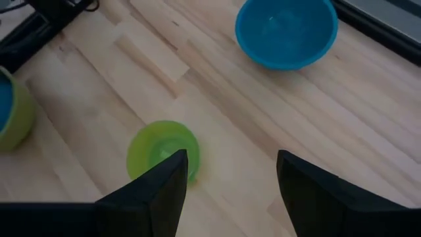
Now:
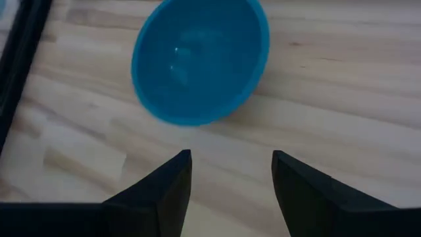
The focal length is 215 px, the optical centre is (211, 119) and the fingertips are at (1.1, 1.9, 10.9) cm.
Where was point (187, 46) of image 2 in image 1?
[278, 20]
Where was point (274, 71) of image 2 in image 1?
[317, 65]
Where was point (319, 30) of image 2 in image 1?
[354, 56]
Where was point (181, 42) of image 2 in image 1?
[276, 15]
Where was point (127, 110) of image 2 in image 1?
[204, 39]
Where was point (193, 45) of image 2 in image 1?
[282, 21]
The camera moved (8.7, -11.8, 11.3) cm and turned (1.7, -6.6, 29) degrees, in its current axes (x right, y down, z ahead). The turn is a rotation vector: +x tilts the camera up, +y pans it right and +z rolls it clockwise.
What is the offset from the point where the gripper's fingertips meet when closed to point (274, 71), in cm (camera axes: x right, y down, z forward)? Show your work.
Same point in image 1: (317, 65)
Lens distortion: small
With the camera's turn undone = (317, 65) rotated by (-1.7, 6.6, -29) degrees = (306, 16)
Parallax in y = 16 - 71 = -55 px
Pixels from centre = 16 - 119 = -103 px
Depth = (focal length * move down - pixels from centre * move ahead) / parallax = (215 * (-11.8) - (-103) * 11.3) / (-55) = (-2537 - (-1163.9)) / (-55) = -1373.1 / (-55) = 25.0 cm
Right of the camera = (x - centre x) * depth / focal length = (274 - 211) * 25.0 / 215 = 7.3 cm
Down from the camera = (y - centre y) * depth / focal length = (71 - 119) * 25.0 / 215 = -5.6 cm
From the fingertips = (right, down, depth) - fingertips = (7.3, -5.6, 25.0) - (1.1, 1.9, 10.9) = (6.2, -7.5, 14.1) cm
Between the fingers? no
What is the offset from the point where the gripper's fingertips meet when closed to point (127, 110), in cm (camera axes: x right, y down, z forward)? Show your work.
Same point in image 1: (204, 39)
Lens distortion: small
With the camera's turn undone = (204, 39) rotated by (-1.7, 6.6, -29) degrees = (192, 54)
Parallax in x = 192 - 127 = 65 px
Pixels from centre = 192 - 211 = -19 px
Depth = (focal length * move right - pixels from centre * move ahead) / parallax = (215 * 8.7 - (-19) * 11.3) / 65 = (1870.5 - (-214.7)) / 65 = 2085.2 / 65 = 32.1 cm
Right of the camera = (x - centre x) * depth / focal length = (127 - 211) * 32.1 / 215 = -12.5 cm
Down from the camera = (y - centre y) * depth / focal length = (110 - 119) * 32.1 / 215 = -1.3 cm
From the fingertips = (right, down, depth) - fingertips = (-12.5, -1.3, 32.1) - (1.1, 1.9, 10.9) = (-13.6, -3.2, 21.2) cm
Between the fingers? no
